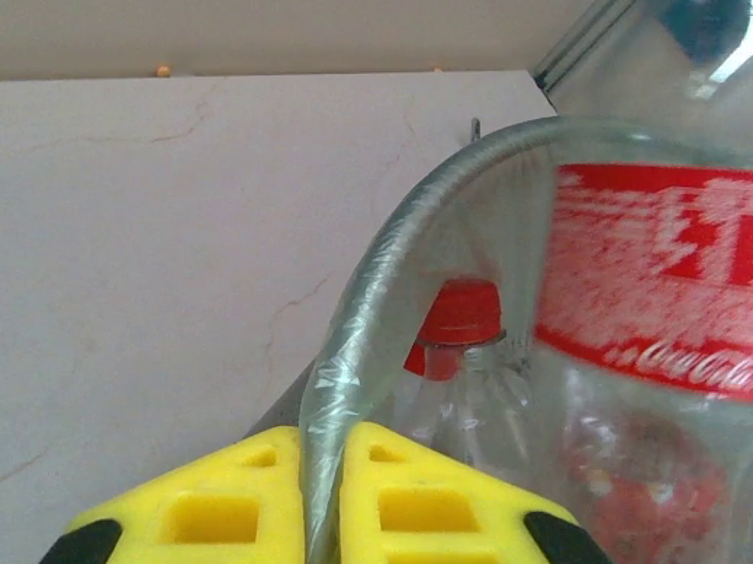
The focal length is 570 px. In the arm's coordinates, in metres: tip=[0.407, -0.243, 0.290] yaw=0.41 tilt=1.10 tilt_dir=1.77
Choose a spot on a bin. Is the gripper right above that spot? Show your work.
Bin: pixel (380, 277)
Going straight down, the gripper lands at: (322, 456)
Gap right in the picture ≈ 0.010 m
Gap up in the picture ≈ 0.033 m
Picture right, in the arm's axes = (cos(yaw), sin(yaw)) = (cos(0.41), sin(0.41)) = (0.917, 0.399)
Picture up, in the arm's axes = (-sin(yaw), cos(yaw)) = (-0.399, 0.917)
Move = gap right × picture right + gap up × picture up = 0.010 × (0.917, 0.399) + 0.033 × (-0.399, 0.917) = (-0.004, 0.034) m
Goal = tip + move = (0.407, -0.243) + (-0.004, 0.034) = (0.403, -0.209) m
Distance to move = √((-0.004)² + 0.034²) = 0.034 m
Lined up (within 0.02 m)? 0.034 ≥ 0.02, so no
